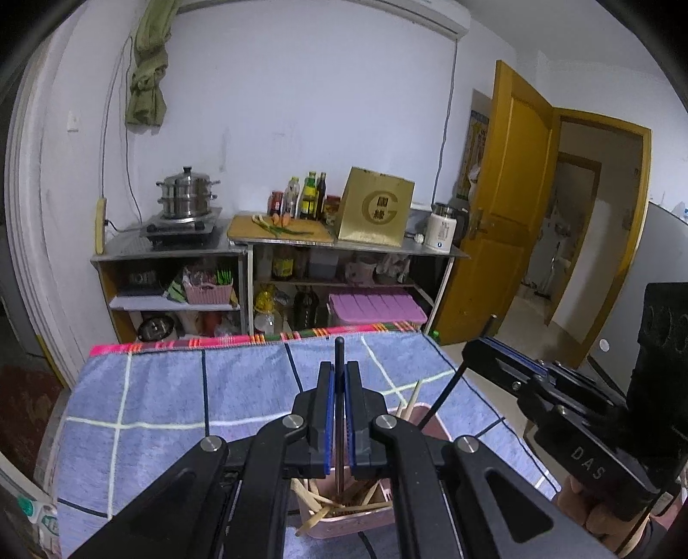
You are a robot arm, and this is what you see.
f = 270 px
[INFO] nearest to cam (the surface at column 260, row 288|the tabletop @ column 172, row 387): the tabletop @ column 172, row 387
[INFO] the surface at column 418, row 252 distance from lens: 47 in
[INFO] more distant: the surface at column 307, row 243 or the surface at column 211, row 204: the surface at column 211, row 204
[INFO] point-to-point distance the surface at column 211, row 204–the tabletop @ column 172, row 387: 47 in
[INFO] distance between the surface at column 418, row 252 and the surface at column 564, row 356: 83 in
